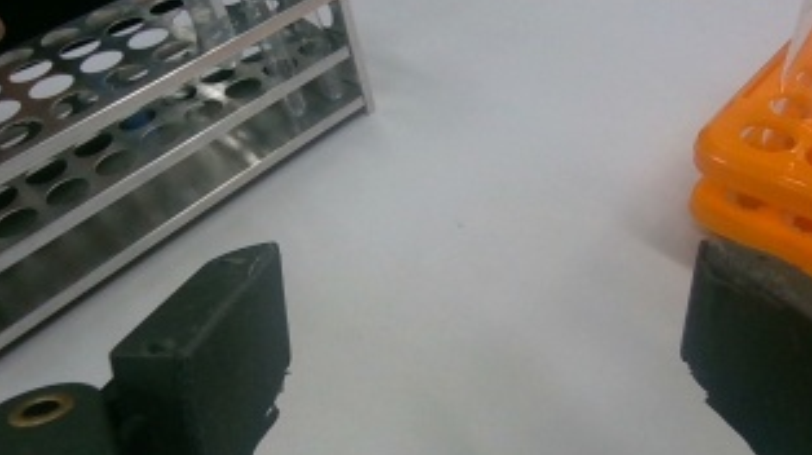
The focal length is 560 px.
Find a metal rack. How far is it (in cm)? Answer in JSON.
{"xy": [19, 135], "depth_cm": 21.8}
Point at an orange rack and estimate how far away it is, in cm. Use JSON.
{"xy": [795, 195], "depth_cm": 18.4}
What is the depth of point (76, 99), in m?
0.233
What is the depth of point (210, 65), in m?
0.246
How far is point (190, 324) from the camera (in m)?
0.072
